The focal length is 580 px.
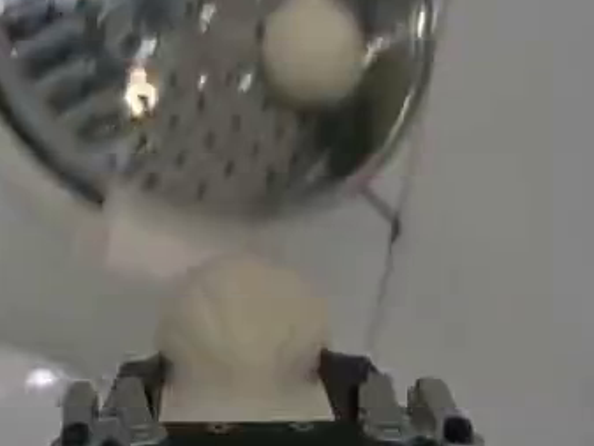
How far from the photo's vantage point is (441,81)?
0.694 metres

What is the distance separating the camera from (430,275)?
601mm

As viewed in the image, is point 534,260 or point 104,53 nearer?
point 104,53

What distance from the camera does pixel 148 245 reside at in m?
0.294

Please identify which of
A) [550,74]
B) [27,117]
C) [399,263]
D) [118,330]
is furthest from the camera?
[399,263]

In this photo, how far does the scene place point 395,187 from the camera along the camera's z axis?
2.153ft

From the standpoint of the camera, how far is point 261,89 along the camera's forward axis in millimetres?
408

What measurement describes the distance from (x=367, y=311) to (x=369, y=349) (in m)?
0.040

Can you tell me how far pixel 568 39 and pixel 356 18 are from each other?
0.897 ft

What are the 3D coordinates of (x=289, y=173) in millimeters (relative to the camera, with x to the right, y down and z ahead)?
(-6, -32, 378)

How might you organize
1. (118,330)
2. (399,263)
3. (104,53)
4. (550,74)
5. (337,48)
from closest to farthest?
(104,53), (337,48), (118,330), (550,74), (399,263)

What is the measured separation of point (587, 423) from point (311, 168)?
0.270 m

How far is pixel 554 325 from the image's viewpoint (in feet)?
1.583

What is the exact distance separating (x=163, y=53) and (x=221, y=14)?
2.11 inches

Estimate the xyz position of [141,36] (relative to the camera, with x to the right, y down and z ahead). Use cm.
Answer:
(-9.9, -11.9, 35.8)

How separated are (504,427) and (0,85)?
440 millimetres

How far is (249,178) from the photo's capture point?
39.1 centimetres

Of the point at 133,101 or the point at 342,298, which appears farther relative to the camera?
the point at 342,298

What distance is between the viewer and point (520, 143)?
0.577 metres

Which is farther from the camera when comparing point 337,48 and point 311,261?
point 311,261

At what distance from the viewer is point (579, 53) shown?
0.564m

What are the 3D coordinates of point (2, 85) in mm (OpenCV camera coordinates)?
(-162, -76, 298)

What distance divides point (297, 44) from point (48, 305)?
0.280m
